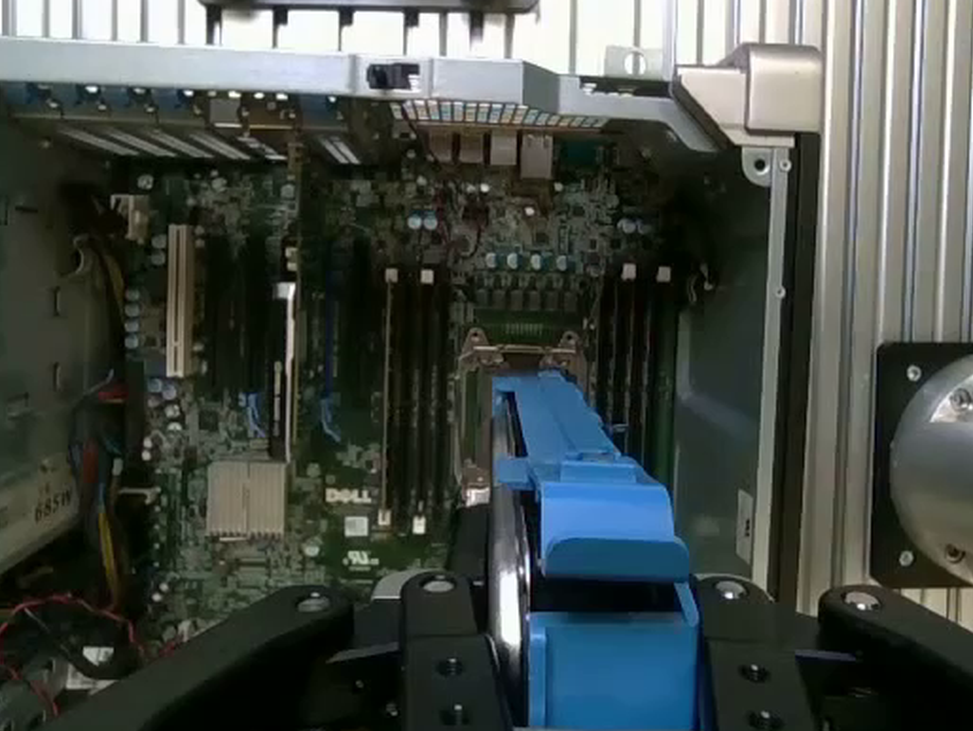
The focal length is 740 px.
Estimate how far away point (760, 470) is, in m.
0.298
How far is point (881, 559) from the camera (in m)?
0.477
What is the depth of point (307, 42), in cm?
44.5
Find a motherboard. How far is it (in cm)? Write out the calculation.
Position in the image: (330, 300)
Endpoints: (129, 403), (672, 346)
Apparent size = sqrt((672 - 129)^2 + (403 - 346)^2) = 546 px
Physical size ≈ 31.9 cm
Distance = focal length * physical size / apparent size = 740 * 31.9 / 546 = 43.2 cm
